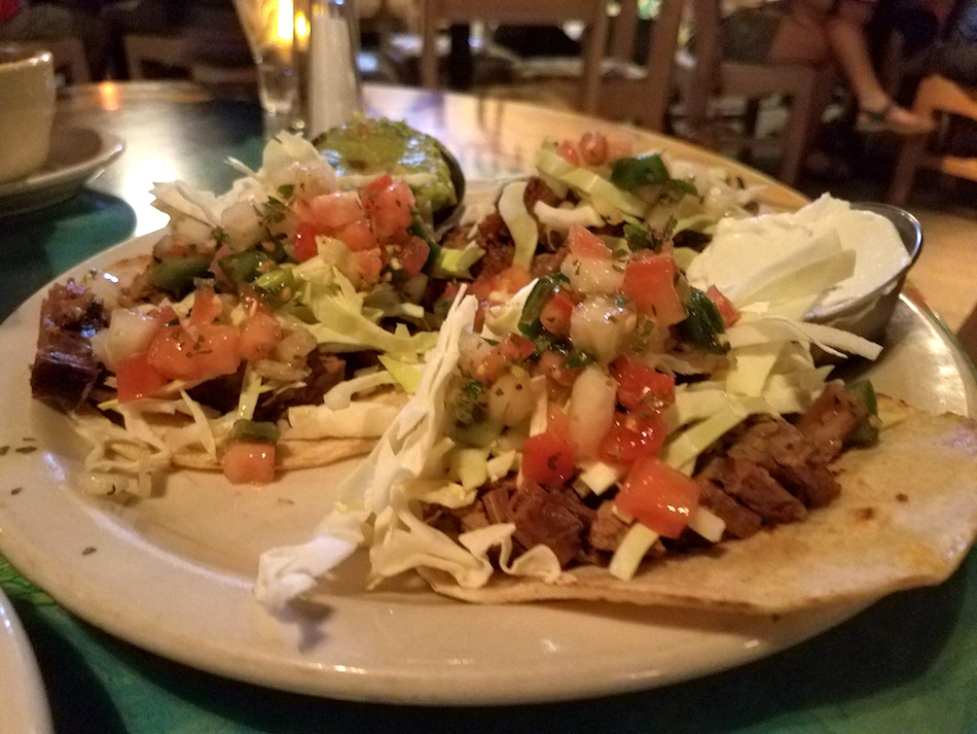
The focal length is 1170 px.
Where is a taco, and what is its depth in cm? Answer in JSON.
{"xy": [247, 326], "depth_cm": 30.4}
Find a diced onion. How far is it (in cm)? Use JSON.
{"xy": [591, 410], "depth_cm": 25.3}
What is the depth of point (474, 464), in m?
0.262
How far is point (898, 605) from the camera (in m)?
0.237
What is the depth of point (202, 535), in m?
0.259
